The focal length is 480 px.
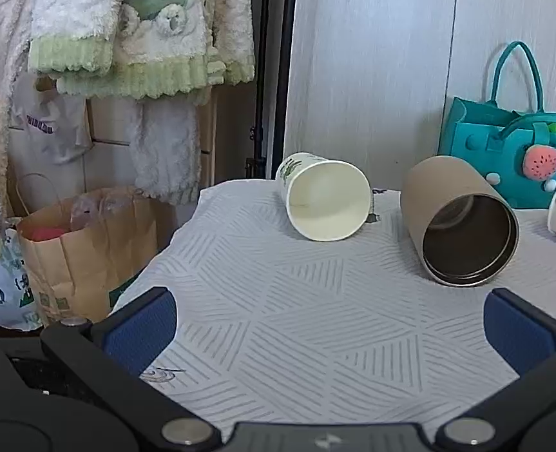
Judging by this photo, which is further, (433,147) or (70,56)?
(433,147)

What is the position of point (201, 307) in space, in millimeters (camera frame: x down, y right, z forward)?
(51, -48, 296)

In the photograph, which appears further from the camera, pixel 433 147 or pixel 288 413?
pixel 433 147

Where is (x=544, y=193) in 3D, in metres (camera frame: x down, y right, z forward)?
(-0.054, 0.508, 0.821)

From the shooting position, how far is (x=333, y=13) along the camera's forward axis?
0.918 meters

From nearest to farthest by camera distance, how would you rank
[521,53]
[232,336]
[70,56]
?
[232,336] → [70,56] → [521,53]

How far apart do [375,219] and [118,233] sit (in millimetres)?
713

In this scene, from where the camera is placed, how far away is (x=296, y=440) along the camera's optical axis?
0.061m

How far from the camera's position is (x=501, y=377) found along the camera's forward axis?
24.4 centimetres

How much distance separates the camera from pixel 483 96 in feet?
3.122

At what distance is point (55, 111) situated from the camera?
1.093 metres

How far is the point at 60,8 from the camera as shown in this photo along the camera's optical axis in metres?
0.527

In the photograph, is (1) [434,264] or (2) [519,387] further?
(1) [434,264]

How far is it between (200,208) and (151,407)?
385 millimetres

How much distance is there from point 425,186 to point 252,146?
1.035 metres

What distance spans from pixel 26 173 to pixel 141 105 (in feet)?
1.793

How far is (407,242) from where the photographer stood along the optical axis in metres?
0.400

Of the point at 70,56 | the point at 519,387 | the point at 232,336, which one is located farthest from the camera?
the point at 70,56

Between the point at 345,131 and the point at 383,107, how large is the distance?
0.098 meters

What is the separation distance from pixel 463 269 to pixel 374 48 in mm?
721

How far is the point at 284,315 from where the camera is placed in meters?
0.297

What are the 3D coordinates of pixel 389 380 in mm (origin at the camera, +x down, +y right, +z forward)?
(84, 58, 244)

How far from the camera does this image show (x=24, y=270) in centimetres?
96.6
